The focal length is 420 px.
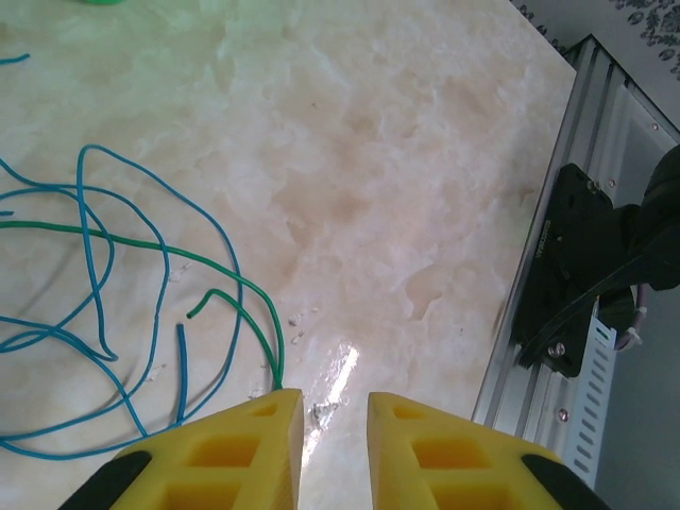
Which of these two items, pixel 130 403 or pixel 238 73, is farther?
pixel 238 73

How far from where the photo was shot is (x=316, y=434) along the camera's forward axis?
0.236m

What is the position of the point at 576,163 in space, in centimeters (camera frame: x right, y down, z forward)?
(24.6, -9.6, 41.9)

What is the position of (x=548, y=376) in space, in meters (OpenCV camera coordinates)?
(0.171, 0.094, 0.328)

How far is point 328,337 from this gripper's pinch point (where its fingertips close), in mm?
161

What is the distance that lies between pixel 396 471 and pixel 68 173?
0.729 feet

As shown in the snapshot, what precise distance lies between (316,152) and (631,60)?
0.463m

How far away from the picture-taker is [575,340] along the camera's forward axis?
1.110 feet

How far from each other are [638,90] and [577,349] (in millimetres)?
383

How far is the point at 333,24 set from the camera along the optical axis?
0.319 m

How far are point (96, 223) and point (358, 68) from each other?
21.8 cm

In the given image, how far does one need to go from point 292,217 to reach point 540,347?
213mm

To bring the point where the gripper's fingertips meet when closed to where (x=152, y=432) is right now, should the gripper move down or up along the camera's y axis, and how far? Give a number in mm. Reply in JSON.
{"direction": "down", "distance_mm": 50}

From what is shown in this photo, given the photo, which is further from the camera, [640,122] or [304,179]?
[640,122]

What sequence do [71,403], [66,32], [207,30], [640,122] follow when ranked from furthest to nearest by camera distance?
[640,122] → [207,30] → [66,32] → [71,403]

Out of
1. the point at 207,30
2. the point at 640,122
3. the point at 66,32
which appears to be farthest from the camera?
the point at 640,122

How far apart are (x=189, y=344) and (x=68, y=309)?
59mm

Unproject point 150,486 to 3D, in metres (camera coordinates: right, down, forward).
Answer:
(-0.025, 0.031, 0.056)

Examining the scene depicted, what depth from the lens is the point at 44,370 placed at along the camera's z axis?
0.188 meters

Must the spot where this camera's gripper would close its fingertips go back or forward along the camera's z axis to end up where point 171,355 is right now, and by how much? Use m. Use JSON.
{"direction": "forward", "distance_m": 0.119}

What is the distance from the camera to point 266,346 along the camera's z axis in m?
0.234

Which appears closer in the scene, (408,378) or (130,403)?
(130,403)

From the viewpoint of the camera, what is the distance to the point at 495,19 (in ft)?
1.375

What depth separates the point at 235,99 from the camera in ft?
0.870

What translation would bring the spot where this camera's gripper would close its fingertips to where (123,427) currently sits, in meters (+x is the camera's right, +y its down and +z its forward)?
(-0.100, 0.046, 0.103)

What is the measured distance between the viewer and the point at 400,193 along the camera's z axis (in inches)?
12.07

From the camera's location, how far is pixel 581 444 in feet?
1.071
